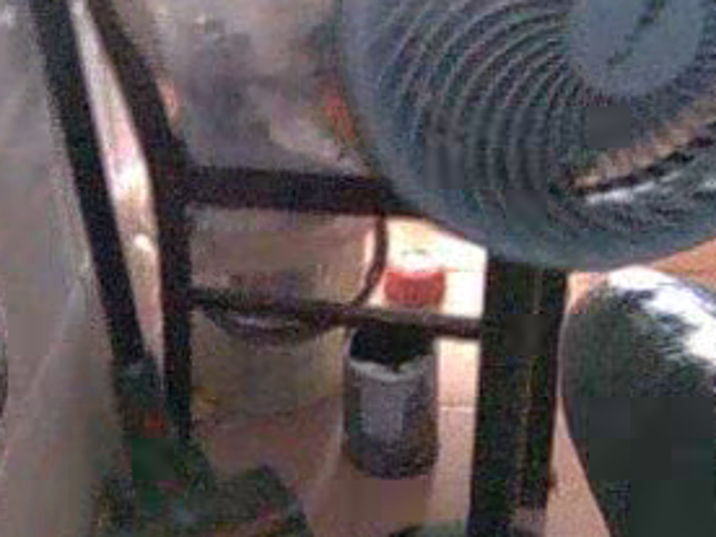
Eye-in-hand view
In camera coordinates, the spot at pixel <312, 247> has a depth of 103.3 cm.
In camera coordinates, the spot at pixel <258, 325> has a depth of 107.3 cm.
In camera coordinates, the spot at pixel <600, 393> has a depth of 10.1 cm.
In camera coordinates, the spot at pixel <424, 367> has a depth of 107.3 cm.
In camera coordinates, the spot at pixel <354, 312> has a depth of 103.2 cm.
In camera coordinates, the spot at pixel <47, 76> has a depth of 83.8 cm.
